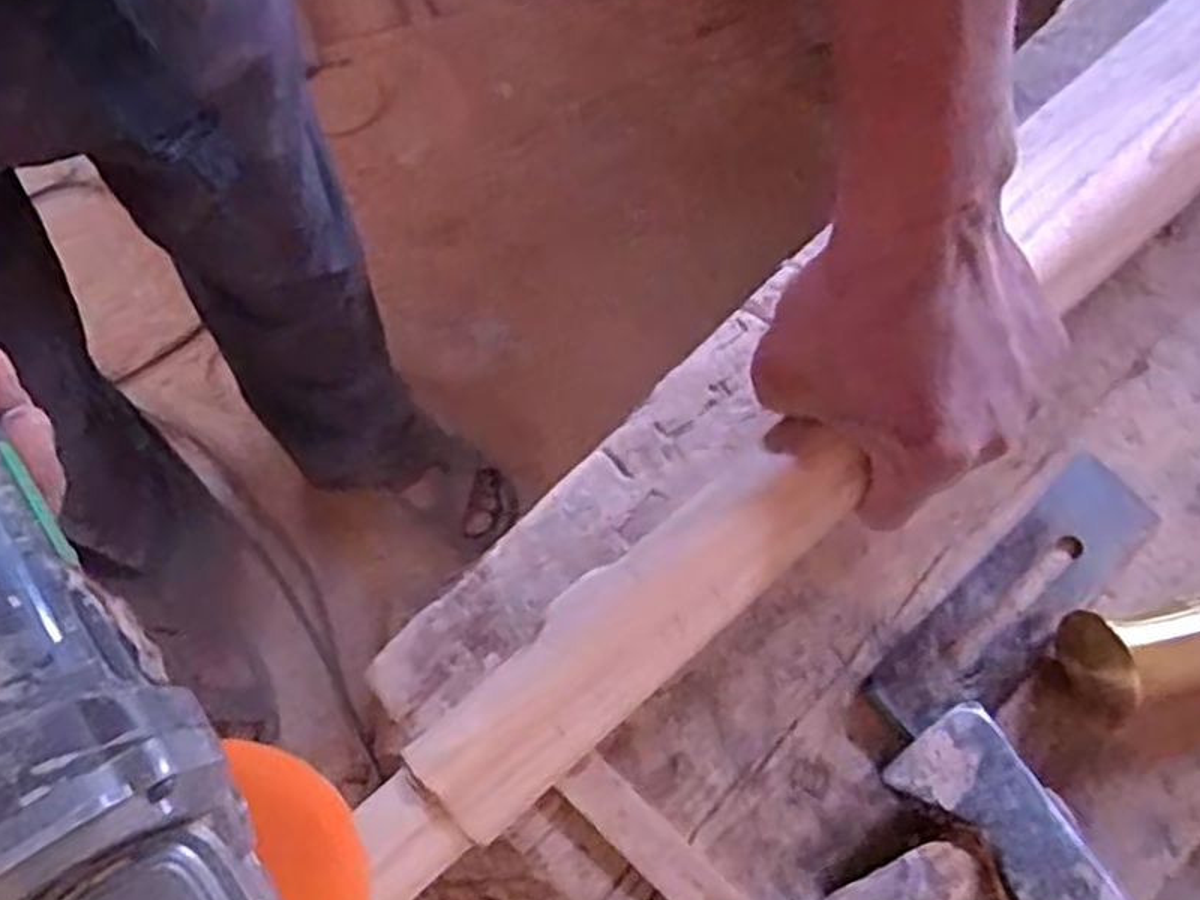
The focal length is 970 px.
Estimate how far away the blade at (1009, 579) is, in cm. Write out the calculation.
Opposite edges: (1127, 483), (896, 732)
True size ≈ 14.8 cm
Size in pixels = √((1127 − 896)² + (732 − 483)²) = 340 px
Depth = focal length × true size ÷ size in pixels = 970 × 14.8 ÷ 340 = 42.2 cm
